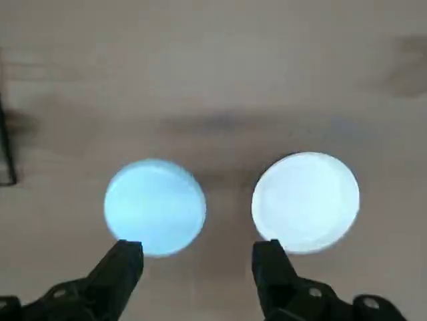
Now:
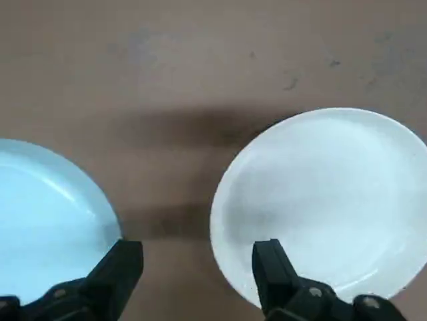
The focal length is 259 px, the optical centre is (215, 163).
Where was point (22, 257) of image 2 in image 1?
[164, 216]
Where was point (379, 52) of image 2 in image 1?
[331, 128]
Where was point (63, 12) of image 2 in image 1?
[193, 107]
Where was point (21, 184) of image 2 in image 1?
[170, 182]
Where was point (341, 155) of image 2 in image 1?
[314, 173]
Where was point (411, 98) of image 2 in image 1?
[346, 148]
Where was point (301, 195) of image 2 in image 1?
[294, 191]
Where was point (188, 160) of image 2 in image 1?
[242, 173]
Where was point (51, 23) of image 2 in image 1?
[187, 111]
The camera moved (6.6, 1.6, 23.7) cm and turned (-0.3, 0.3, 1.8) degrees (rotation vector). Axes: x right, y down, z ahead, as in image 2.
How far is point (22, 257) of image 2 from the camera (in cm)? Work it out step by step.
Match in image 1: (164, 216)
Lens distortion: small
Corrected for the turn = (164, 216) rotated by (0.3, -0.3, -1.8) degrees = (164, 216)
Disparity in x = 164 - 22 = 142 px
Pixels from centre = 164 - 215 = -51 px
Depth = (focal length * move right - pixels from centre * move ahead) / disparity = (259 * 6.6 - (-51) * 23.7) / 142 = (1709.4 - (-1208.7)) / 142 = 2918.1 / 142 = 20.6 cm
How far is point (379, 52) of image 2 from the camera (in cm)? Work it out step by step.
Match in image 1: (331, 128)
Lens distortion: small
Corrected for the turn = (331, 128) rotated by (0.3, -0.3, -1.8) degrees = (328, 123)
Disparity in y = 123 - 52 = 71 px
Pixels from centre = 123 - 163 = -40 px
Depth = (focal length * move down - pixels from centre * move ahead) / disparity = (259 * 1.6 - (-40) * 23.7) / 71 = (414.4 - (-948)) / 71 = 1362.4 / 71 = 19.2 cm
